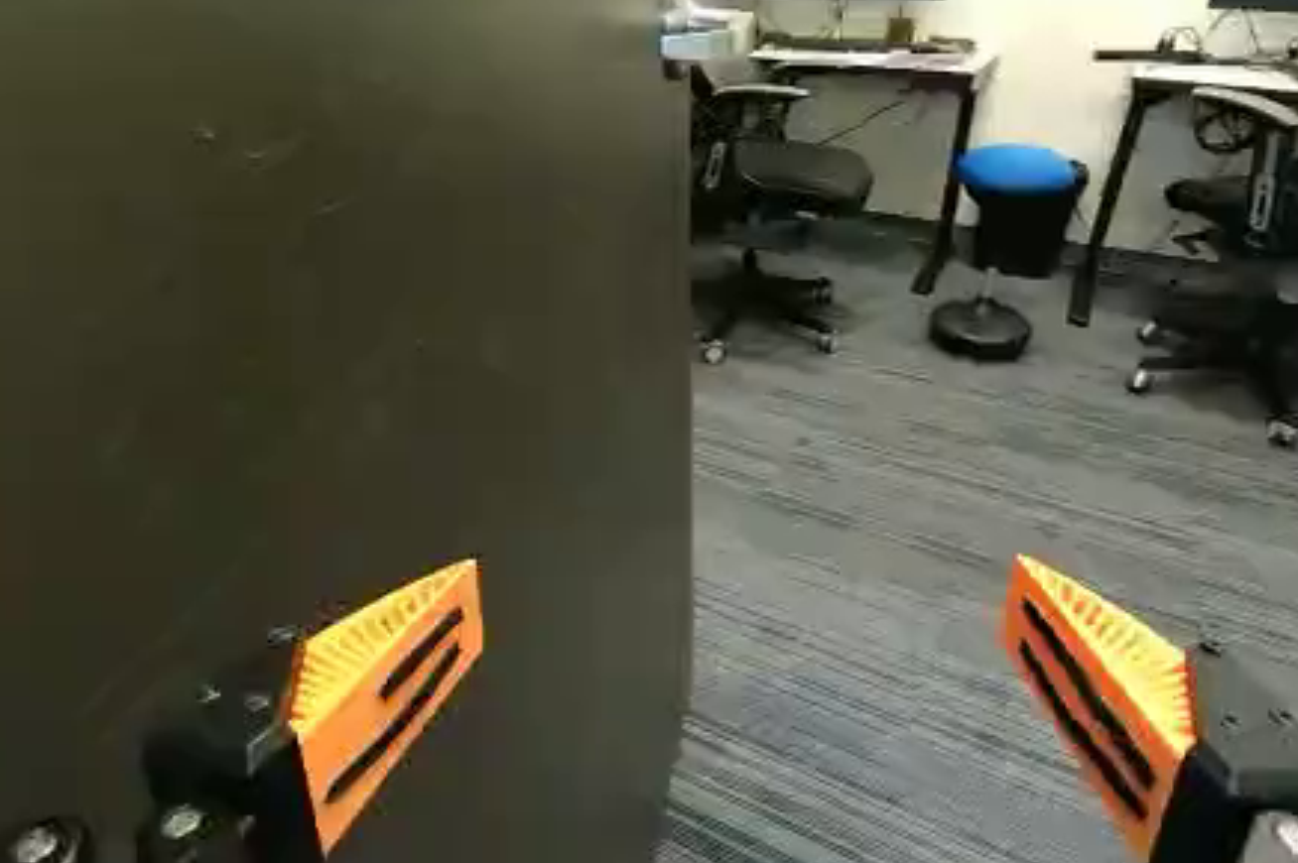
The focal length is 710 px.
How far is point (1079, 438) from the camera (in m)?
1.859
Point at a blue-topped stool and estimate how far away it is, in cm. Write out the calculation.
Location: (1025, 185)
Edge pixels: (958, 353), (1033, 146)
Size in pixels = √((1033 − 958)² + (353 − 146)²) = 220 px
True size ≈ 61.9 cm
Distance = focal length × true size ÷ size in pixels = 710 × 61.9 ÷ 220 = 199.8 cm
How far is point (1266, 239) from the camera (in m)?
1.727
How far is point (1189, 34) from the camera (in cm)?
237.1
